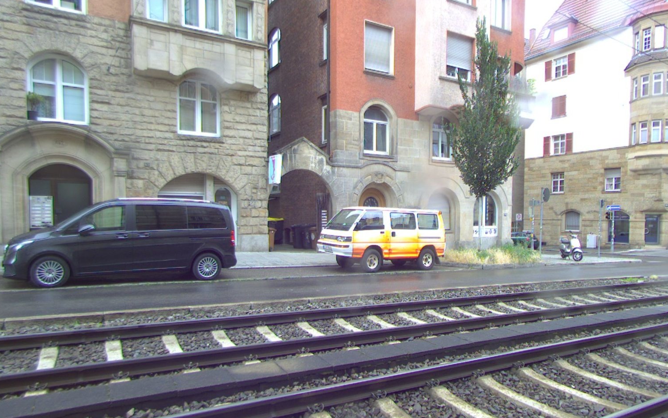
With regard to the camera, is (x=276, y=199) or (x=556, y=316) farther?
(x=276, y=199)

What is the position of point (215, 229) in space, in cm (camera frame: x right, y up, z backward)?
(-292, -49, -1078)

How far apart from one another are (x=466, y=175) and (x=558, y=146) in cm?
2659

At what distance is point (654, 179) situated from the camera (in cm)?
3126

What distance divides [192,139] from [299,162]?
13.2ft

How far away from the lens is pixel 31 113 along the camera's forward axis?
1304 centimetres

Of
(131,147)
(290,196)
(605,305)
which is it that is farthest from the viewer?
(290,196)

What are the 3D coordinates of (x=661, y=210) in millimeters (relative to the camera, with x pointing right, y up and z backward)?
(24570, -151, -31917)

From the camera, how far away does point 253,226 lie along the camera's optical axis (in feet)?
53.2

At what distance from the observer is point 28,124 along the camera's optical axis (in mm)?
12665

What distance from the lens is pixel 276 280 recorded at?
1060 cm

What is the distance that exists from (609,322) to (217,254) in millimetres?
8530

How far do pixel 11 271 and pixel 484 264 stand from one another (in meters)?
13.6

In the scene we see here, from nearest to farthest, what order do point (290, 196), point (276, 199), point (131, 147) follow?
point (131, 147)
point (290, 196)
point (276, 199)

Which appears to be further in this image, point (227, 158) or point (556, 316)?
point (227, 158)

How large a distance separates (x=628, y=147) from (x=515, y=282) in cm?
2909

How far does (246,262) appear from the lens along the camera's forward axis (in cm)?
1332

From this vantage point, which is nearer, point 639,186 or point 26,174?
point 26,174

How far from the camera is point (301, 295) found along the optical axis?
7.81m

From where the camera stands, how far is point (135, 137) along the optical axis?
46.9 ft

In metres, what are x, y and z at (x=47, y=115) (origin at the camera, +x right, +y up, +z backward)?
(-8.60, 2.67, -13.47)

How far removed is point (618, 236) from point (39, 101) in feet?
124

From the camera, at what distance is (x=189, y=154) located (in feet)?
49.5
